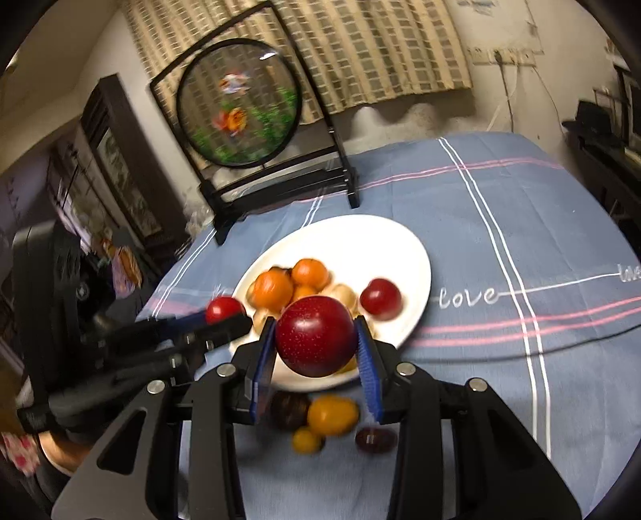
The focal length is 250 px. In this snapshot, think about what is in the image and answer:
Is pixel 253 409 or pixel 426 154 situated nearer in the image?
pixel 253 409

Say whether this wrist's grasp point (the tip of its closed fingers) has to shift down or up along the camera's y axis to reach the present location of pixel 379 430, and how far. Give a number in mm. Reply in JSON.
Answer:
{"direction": "down", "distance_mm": 92}

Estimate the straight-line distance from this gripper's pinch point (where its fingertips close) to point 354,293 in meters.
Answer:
0.16

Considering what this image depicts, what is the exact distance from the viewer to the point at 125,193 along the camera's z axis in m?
1.36

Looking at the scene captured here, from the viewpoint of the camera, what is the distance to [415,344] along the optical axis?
211mm

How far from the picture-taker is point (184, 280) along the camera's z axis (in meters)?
0.49

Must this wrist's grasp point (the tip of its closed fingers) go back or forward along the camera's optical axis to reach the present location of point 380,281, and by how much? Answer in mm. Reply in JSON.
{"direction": "forward", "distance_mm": 105}

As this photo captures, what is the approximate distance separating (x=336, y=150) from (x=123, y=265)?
198.5cm

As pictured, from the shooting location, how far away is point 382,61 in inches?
26.68

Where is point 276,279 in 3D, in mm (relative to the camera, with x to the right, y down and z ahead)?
(-44, 20, 259)

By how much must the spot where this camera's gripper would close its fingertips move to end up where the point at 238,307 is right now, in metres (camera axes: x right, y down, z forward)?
(-0.056, -0.004, 0.034)

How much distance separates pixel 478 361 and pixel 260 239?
0.42 metres

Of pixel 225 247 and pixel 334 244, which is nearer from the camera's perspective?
pixel 334 244

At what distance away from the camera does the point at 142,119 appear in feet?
3.66

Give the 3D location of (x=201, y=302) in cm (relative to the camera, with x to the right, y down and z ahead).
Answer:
(-21.0, 7.4, 40.8)

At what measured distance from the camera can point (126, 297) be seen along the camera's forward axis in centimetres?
159.7

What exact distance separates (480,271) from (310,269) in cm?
20.0

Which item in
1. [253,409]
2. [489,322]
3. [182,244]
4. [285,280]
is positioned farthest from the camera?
[182,244]

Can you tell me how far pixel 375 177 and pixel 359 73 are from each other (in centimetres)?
59.3

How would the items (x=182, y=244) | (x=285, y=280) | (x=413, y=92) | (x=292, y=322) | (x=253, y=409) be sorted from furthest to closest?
1. (x=182, y=244)
2. (x=413, y=92)
3. (x=285, y=280)
4. (x=292, y=322)
5. (x=253, y=409)

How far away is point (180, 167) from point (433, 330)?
1.67m

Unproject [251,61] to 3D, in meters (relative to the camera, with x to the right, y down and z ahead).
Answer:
(-0.125, -0.379, 0.340)

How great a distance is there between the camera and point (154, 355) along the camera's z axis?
92 mm

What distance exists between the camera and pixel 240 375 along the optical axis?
0.07 m

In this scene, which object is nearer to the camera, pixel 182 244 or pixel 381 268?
pixel 381 268

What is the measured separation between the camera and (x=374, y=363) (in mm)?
80

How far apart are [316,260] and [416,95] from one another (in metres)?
0.94
